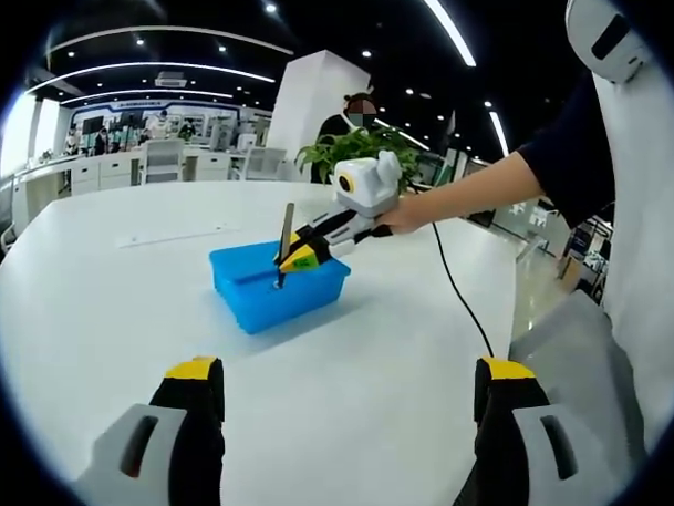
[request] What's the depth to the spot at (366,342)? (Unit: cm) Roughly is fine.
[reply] 27 cm
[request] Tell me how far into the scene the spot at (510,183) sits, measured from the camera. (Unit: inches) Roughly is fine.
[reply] 9 in
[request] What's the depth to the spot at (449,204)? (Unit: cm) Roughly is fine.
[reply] 29 cm
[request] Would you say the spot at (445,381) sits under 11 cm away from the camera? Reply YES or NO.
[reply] NO
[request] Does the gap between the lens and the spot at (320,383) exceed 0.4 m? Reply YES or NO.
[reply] NO
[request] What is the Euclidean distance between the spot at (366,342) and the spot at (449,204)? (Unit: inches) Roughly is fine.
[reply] 9 in
